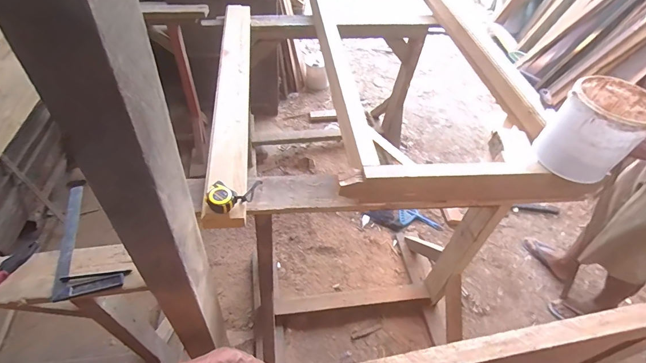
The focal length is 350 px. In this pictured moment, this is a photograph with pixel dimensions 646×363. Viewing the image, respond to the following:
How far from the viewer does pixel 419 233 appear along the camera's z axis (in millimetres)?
1786

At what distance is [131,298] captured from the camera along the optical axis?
1323 mm

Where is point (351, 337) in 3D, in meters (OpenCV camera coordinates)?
(0.107, 0.606, 1.395)

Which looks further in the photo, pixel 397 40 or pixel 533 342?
pixel 397 40

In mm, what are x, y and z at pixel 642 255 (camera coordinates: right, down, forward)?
(1037, 241, 1245)

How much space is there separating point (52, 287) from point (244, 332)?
836 mm

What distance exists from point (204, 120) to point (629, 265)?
1872 millimetres

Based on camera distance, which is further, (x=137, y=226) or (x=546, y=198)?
(x=546, y=198)

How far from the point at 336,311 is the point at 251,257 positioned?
1.485ft

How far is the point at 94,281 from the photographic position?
2.158 ft

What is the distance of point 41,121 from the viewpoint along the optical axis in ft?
5.05

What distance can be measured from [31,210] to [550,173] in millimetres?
1910

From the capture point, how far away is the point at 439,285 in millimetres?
1404

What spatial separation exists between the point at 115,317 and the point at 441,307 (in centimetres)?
117.3

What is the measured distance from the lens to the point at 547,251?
175.7cm

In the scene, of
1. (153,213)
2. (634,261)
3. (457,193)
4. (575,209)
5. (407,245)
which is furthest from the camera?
(575,209)

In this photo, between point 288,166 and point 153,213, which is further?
point 288,166

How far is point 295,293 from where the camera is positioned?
4.906 feet

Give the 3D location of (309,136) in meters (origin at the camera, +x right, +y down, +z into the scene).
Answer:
(-0.088, -0.273, 2.114)

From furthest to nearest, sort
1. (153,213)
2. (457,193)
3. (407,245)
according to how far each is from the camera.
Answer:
(407,245)
(457,193)
(153,213)

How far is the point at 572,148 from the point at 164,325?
4.414 ft

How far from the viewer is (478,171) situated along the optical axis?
0.92 m

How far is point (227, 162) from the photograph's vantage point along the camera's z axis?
93.2cm
